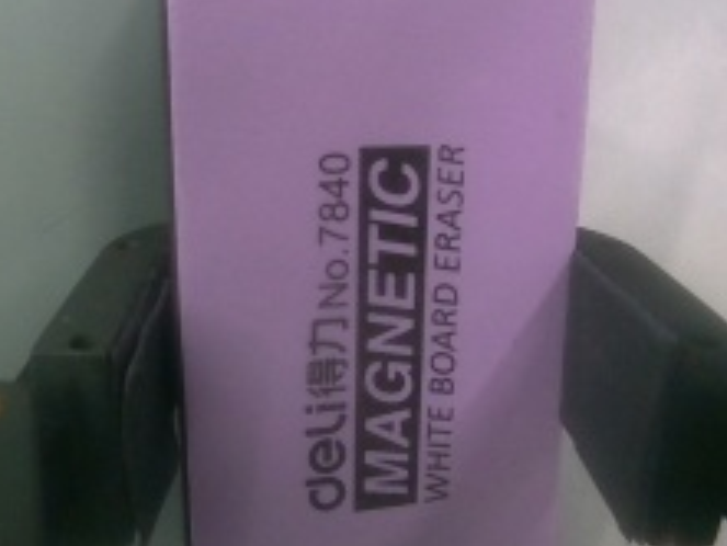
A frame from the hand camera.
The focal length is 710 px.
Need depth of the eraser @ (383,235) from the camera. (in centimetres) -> About 7.7 centimetres
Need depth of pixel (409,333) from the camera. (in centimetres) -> About 8.0 centimetres
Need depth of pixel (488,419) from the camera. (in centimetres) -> About 8.4 centimetres
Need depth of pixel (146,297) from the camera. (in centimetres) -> About 7.3 centimetres
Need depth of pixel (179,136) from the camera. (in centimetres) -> About 7.1 centimetres
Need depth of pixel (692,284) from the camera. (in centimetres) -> About 16.6 centimetres
